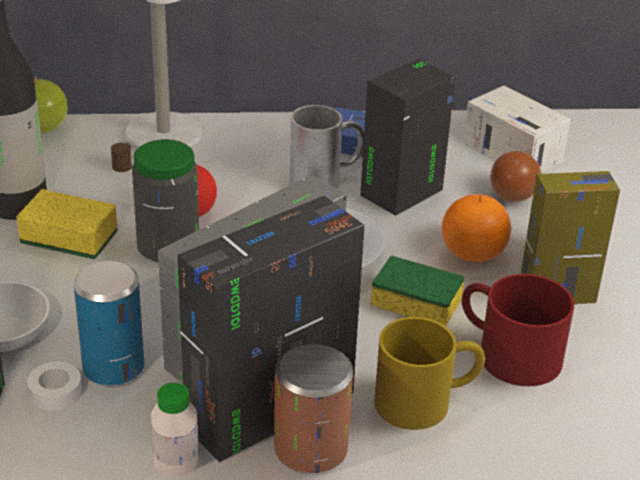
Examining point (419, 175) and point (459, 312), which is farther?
point (419, 175)

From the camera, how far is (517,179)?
155.5 centimetres

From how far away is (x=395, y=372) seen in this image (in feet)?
3.974

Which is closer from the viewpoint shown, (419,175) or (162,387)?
(162,387)

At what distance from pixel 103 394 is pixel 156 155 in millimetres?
294

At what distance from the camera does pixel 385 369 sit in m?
1.222

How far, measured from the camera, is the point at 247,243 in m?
1.129

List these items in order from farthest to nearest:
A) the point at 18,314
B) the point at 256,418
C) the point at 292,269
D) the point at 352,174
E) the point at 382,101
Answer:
the point at 352,174 > the point at 382,101 > the point at 18,314 > the point at 256,418 > the point at 292,269

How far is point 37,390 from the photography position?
4.095ft

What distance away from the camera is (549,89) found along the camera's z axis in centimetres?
212.3

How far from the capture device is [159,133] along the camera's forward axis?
5.561 ft

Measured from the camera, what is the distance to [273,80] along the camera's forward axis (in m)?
2.070

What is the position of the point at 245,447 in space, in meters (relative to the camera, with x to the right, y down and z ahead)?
(-0.074, 0.207, 1.214)

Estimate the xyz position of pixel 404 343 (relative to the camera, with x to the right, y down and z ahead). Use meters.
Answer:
(0.089, 0.109, 1.276)

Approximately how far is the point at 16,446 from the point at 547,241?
24.14 inches

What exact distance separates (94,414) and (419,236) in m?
0.488

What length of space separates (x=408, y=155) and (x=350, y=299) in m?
0.365
